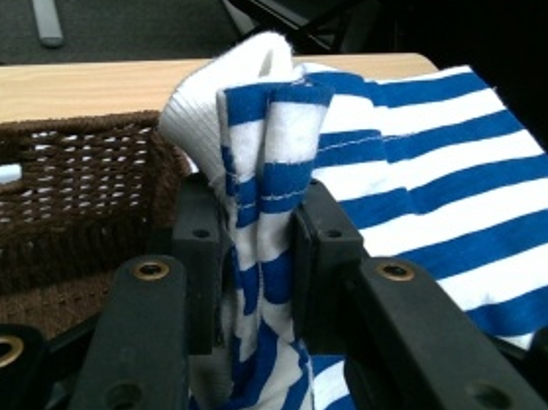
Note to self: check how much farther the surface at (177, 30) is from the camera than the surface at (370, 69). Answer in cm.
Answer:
It's 95.0 centimetres farther away.
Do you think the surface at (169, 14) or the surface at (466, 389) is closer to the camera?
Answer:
It's the surface at (466, 389).
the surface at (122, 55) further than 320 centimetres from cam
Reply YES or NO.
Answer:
NO
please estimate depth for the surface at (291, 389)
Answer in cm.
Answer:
Close to 9.5 centimetres.
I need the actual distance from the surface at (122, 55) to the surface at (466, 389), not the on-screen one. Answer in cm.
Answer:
156.2 centimetres
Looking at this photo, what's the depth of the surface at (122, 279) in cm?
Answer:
It's about 7.0 centimetres away.
